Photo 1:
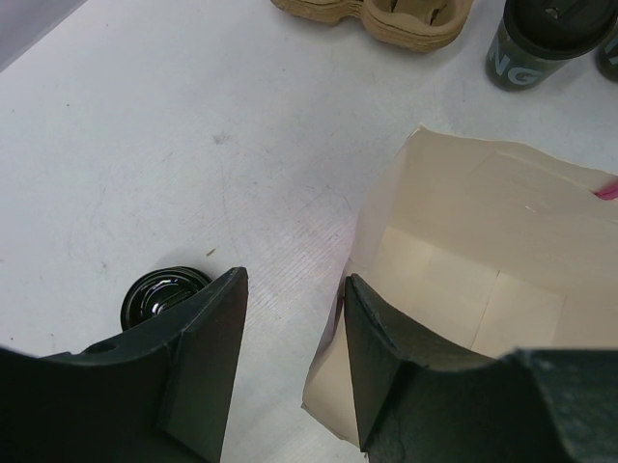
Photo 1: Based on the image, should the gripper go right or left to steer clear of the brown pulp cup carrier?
left
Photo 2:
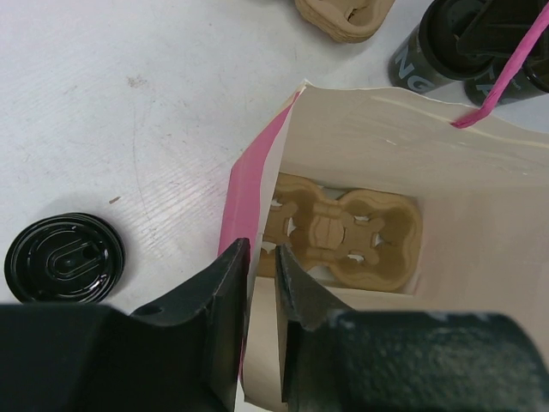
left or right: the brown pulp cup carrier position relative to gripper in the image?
right
